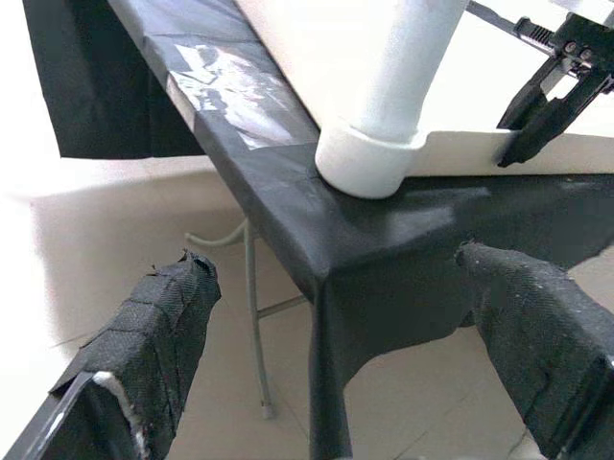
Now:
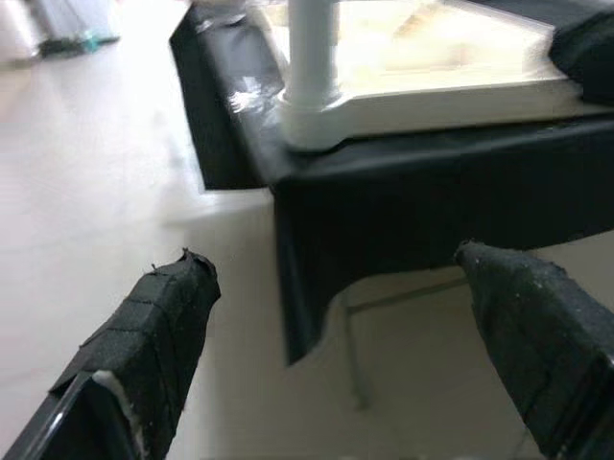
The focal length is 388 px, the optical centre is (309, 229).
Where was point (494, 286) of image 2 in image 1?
on the gripper
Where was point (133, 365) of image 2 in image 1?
on the gripper
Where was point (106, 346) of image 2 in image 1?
on the gripper
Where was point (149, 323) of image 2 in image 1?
on the gripper
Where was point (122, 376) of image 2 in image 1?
on the gripper
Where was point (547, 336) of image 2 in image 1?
on the gripper
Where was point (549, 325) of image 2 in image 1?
on the gripper
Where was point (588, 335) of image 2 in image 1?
on the gripper
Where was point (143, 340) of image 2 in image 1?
on the gripper
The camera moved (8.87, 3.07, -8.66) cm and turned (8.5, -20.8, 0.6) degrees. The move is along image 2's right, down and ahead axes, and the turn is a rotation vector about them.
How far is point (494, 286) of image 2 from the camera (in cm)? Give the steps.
Match in image 1: it moves with the camera, so can't triangulate
Depth by eye ≈ 8.6 cm
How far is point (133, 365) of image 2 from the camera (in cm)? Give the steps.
Match in image 1: it moves with the camera, so can't triangulate
Depth by eye ≈ 6.3 cm
